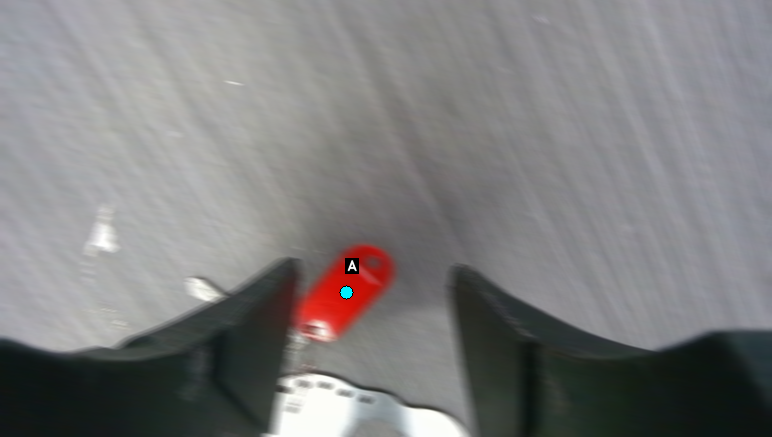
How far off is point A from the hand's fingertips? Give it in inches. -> 0.8
